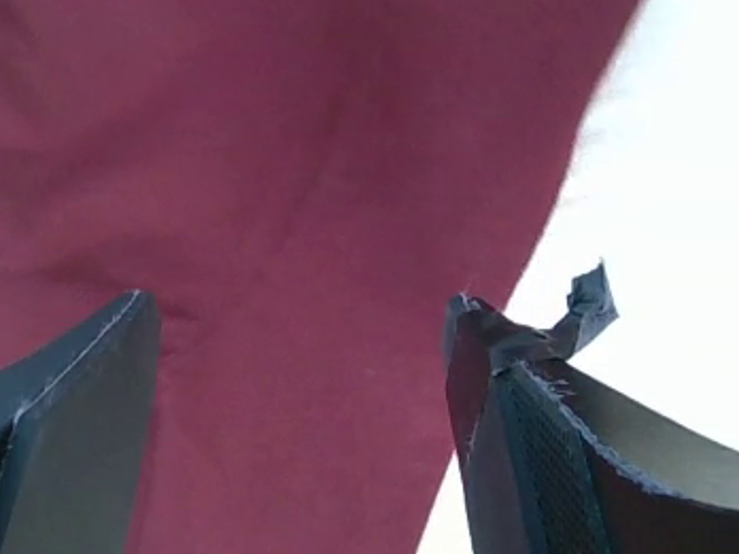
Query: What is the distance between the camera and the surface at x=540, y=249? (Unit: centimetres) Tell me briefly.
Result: Looks like 23.7 cm.
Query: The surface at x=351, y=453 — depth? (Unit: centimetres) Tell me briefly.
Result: 26.9 cm, roughly.
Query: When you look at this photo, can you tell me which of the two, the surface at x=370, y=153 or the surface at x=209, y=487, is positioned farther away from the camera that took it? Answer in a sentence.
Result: The more distant is the surface at x=209, y=487.
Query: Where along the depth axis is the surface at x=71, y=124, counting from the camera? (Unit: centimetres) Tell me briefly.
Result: Maybe 24.5 cm.
